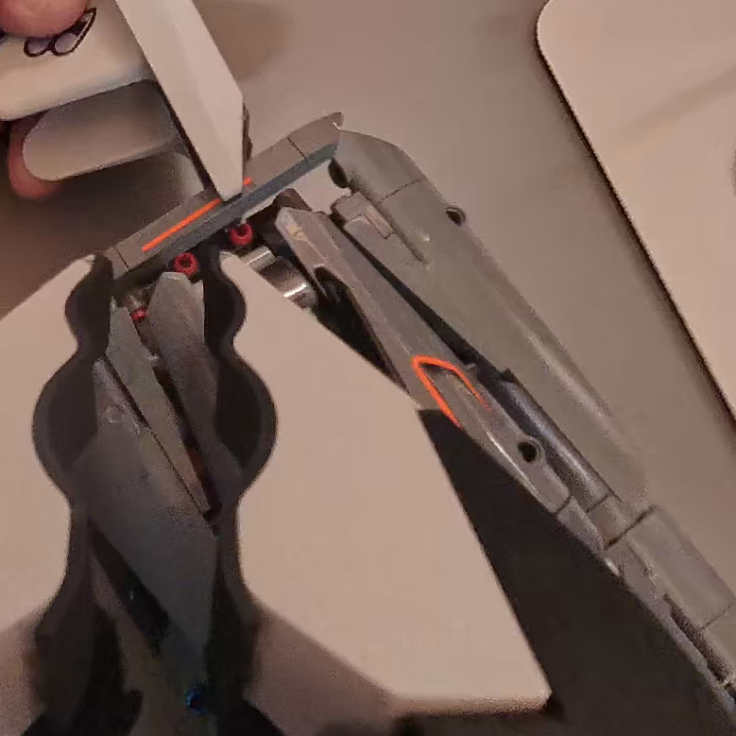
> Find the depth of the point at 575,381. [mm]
around 192 mm
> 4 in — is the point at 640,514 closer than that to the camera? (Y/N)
N
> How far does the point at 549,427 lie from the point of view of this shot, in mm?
around 184 mm
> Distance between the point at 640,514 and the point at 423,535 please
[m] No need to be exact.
around 0.11 m
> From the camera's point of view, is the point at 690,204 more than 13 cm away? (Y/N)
Y
